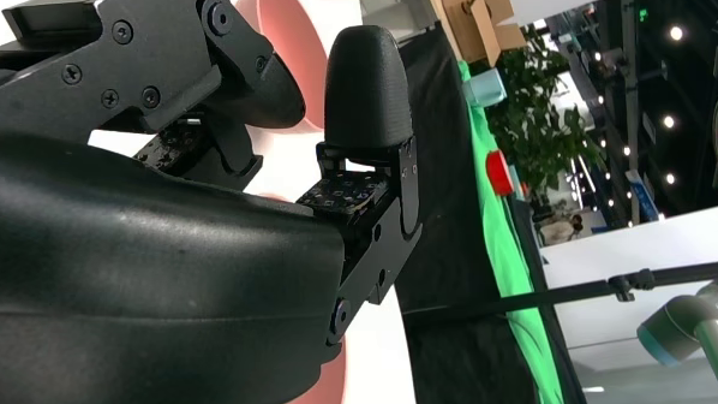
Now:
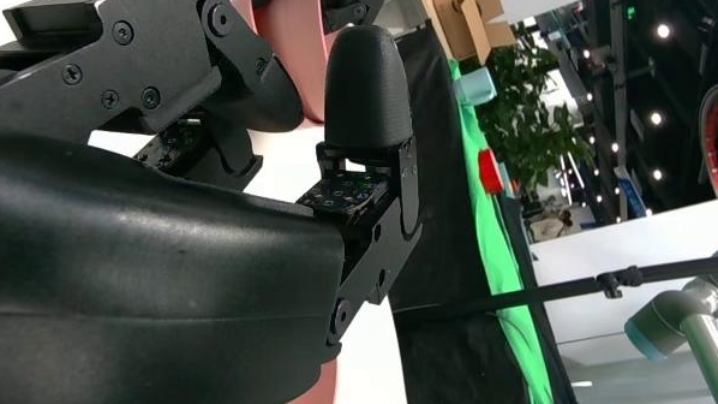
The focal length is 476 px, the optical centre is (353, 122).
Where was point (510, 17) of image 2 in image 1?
[520, 19]
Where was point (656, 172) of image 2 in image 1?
[668, 176]
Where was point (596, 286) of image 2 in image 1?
[607, 289]
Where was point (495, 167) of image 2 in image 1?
[505, 170]
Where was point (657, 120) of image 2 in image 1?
[670, 124]
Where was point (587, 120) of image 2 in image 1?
[598, 123]
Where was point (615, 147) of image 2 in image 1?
[627, 150]
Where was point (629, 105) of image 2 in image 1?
[641, 108]
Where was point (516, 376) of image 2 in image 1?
[527, 379]
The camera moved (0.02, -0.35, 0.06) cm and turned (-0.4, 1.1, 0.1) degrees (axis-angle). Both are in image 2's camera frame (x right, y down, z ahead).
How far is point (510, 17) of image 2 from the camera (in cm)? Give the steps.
Same point in image 1: (520, 19)
Lens distortion: small
Without the rotation = (520, 19) rotated by (0.4, -1.1, -0.1) degrees = (510, 16)
Parallax in y = 16 - 17 = -1 px, too small to triangulate
Depth ≈ 247.4 cm
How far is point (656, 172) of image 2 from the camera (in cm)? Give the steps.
Same point in image 1: (668, 176)
Lens distortion: small
Without the rotation = (668, 176) rotated by (0.4, -1.1, -0.1) degrees = (655, 171)
Parallax in x = 655 - 656 = -1 px, too small to triangulate
Depth ≈ 425.7 cm
